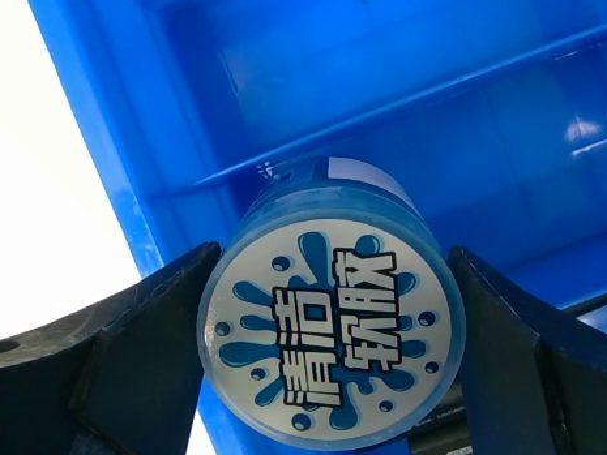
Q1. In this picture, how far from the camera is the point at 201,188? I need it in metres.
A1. 0.189 metres.

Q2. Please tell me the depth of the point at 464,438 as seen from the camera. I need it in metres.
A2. Close to 0.058 metres.

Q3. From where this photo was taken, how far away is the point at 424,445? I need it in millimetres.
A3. It's 91 millimetres away.

